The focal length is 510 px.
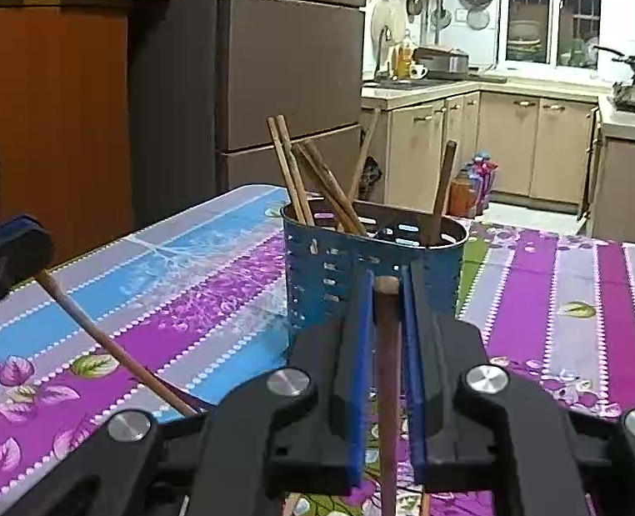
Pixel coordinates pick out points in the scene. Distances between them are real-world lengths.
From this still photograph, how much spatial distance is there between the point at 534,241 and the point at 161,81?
3.036ft

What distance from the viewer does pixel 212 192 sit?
1.159 m

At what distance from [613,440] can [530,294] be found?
20.96 inches

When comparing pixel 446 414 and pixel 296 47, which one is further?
pixel 296 47

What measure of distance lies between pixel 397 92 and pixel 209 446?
7.340ft

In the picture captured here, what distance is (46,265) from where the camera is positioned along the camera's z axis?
17.3 centimetres

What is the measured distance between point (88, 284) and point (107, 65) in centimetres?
66.8

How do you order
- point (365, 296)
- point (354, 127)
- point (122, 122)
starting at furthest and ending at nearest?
1. point (354, 127)
2. point (122, 122)
3. point (365, 296)

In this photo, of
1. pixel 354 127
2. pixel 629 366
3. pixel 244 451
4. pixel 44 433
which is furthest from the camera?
pixel 354 127

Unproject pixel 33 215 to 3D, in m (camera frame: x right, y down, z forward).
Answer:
(-0.609, -0.062, 0.973)

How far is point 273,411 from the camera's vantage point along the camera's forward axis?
80 mm

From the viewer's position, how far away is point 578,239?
708 mm

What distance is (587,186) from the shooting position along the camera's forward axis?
2695 mm

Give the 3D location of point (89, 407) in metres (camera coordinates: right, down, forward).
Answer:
(-0.192, 0.131, 0.388)

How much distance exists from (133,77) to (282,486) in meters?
1.330

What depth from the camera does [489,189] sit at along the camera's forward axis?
3071 mm

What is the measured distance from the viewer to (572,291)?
564 mm

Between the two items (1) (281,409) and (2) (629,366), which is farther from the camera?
(2) (629,366)

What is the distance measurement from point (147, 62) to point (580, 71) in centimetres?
311.7

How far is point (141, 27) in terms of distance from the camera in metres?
1.154

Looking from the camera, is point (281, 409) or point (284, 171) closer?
point (281, 409)

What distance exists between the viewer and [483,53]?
328.9 centimetres

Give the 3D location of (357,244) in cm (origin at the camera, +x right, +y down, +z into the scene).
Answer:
(2.9, -1.0, 37.4)
